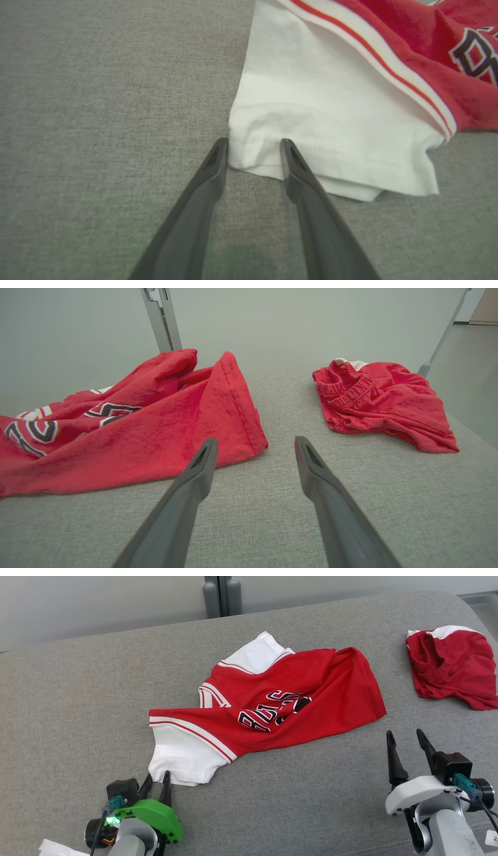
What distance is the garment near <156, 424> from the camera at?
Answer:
About 19cm.
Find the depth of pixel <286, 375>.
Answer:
About 36cm.
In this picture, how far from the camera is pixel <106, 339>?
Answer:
About 60cm.
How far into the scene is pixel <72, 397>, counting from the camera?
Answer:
About 28cm.
